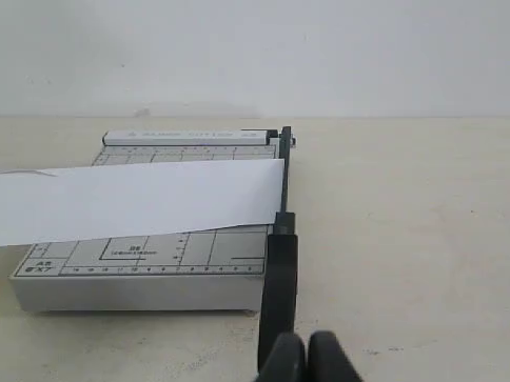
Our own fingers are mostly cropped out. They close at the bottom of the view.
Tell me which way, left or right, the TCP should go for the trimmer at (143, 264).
left

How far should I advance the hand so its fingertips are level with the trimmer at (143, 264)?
22.6cm

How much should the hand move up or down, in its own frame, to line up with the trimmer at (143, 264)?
down: 7.6cm

